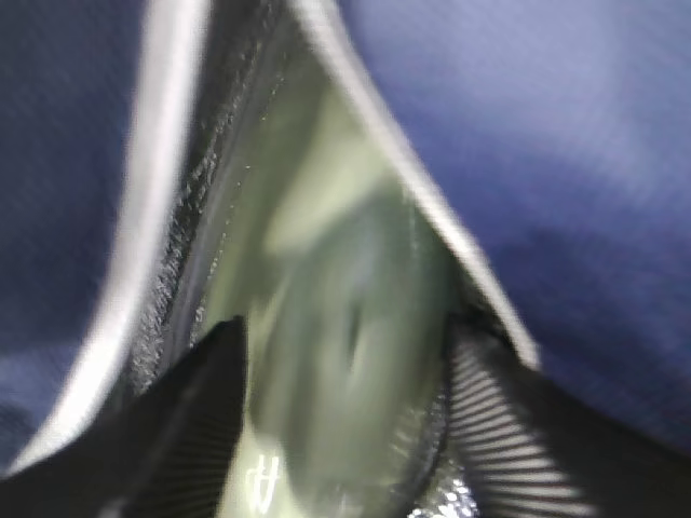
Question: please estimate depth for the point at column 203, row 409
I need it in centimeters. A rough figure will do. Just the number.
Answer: 9

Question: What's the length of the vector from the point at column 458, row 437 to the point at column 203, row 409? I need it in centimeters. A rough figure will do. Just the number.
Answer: 5

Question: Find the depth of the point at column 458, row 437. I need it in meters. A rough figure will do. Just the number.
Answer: 0.11

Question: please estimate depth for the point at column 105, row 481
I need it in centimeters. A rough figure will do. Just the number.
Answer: 6

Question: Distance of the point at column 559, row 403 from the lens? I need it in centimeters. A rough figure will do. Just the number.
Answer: 8

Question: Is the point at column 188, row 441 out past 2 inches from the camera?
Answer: Yep

